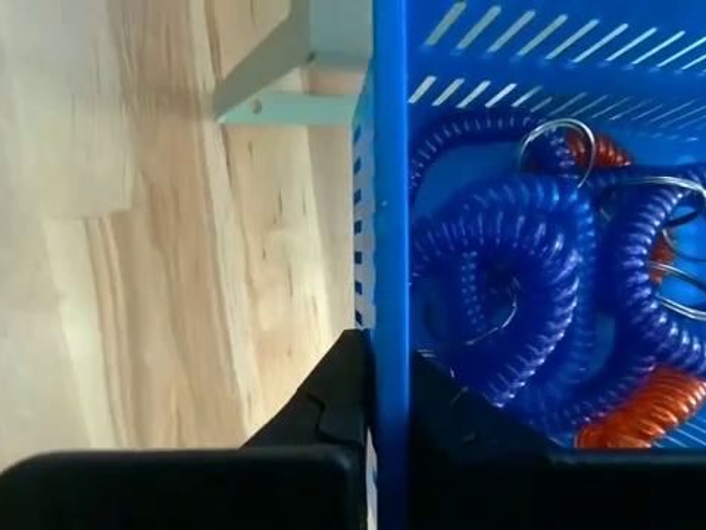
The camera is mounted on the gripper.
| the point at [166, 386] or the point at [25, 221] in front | the point at [25, 221] |
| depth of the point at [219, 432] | 25.3cm |
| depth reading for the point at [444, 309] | 14.8cm |
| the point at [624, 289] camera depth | 15.4cm |
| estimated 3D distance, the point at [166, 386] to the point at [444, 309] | 16.1cm |
